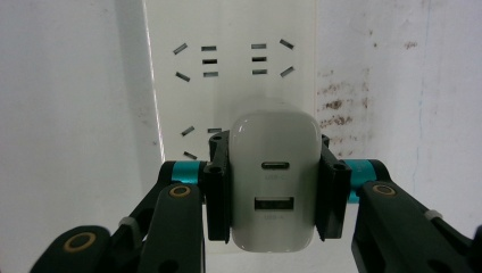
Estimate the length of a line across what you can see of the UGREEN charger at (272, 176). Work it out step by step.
True size ≈ 2.9 cm
Endpoints: (232, 176), (316, 176)
Size in pixels = 316 − 232 = 84 px
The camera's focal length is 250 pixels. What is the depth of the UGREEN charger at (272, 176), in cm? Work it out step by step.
Depth = focal length × true size / size in pixels = 250 × 2.9 / 84 = 8.6 cm
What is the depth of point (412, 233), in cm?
5.4
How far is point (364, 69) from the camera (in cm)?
15.8
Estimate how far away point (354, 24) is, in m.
0.15
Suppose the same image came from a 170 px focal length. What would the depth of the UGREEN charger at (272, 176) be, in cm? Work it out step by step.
Depth = focal length × true size / size in pixels = 170 × 2.9 / 84 = 5.9 cm
